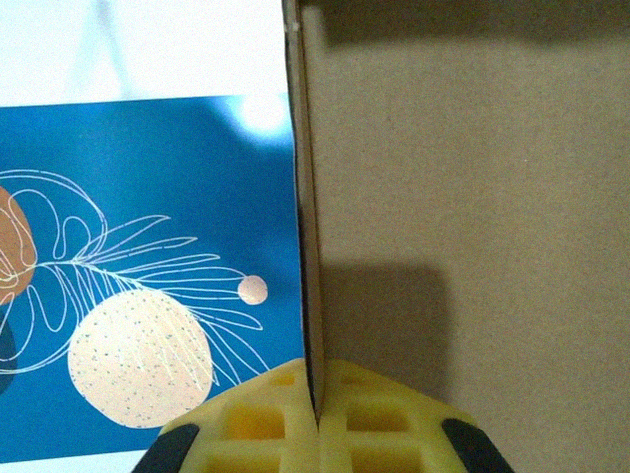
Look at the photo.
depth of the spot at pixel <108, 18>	0.428 m
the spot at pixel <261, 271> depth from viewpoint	0.462 m
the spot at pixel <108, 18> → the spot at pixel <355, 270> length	0.472 m
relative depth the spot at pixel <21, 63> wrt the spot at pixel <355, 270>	0.313 m
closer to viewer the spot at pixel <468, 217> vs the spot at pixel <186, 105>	the spot at pixel <468, 217>
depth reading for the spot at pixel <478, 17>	0.114 m
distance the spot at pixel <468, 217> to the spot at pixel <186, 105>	0.404 m
